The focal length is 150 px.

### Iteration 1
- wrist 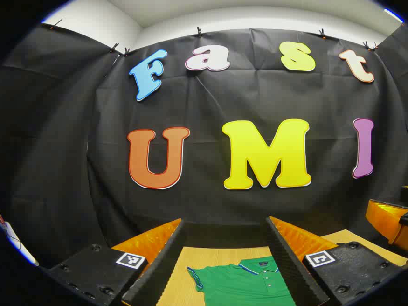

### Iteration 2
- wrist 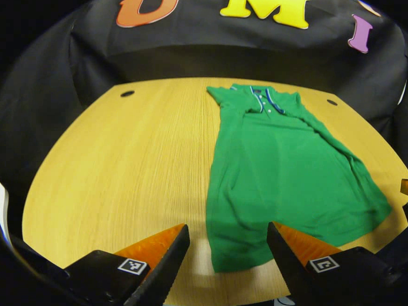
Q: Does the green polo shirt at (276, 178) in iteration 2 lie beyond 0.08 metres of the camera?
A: yes
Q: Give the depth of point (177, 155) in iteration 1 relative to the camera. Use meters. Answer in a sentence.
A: It's about 0.526 metres away.
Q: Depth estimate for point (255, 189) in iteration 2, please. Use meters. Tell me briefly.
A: Roughly 0.182 metres.
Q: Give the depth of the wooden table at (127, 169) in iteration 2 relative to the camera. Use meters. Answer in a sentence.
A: The wooden table at (127, 169) in iteration 2 sits about 0.213 metres away.
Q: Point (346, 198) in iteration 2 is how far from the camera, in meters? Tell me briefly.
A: Looks like 0.144 metres.
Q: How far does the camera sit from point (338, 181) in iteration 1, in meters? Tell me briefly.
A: Around 0.405 metres.
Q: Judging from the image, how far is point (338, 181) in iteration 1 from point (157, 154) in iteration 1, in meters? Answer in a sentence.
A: It's about 0.731 metres.
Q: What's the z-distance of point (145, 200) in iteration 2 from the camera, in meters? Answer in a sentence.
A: The camera is 0.180 metres from point (145, 200) in iteration 2.
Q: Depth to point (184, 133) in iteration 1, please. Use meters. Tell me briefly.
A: Somewhere near 0.525 metres.
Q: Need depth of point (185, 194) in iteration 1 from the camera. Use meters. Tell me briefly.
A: Somewhere near 0.518 metres.
